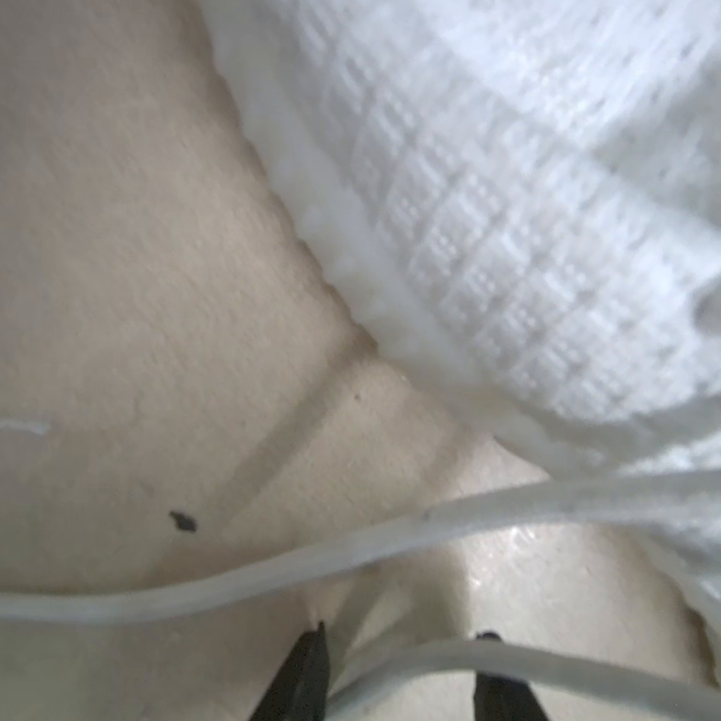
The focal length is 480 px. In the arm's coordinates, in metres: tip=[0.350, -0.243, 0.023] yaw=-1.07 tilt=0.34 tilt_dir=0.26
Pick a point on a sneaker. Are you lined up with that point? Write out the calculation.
Sneaker: pixel (647, 203)
Going straight down, the gripper lands at: (392, 635)
Offset right in the image ~ 0.022 m
Offset up in the image ~ 0.074 m
Image right, in the arm's axes = (cos(yaw), sin(yaw)) = (cos(-1.07), sin(-1.07)) = (0.480, -0.877)
Image up, in the arm's axes = (-sin(yaw), cos(yaw)) = (0.877, 0.480)
Move = offset right * image right + offset up * image up = 0.022 * (0.480, -0.877) + 0.074 * (0.877, 0.480) = (0.075, 0.016) m
New position = tip + move = (0.350, -0.243) + (0.075, 0.016) = (0.425, -0.227) m
Length of the move = sqrt(0.075**2 + 0.016**2) = 0.077 m
Lined up (within 0.02 m)? 0.077 >= 0.02, so no
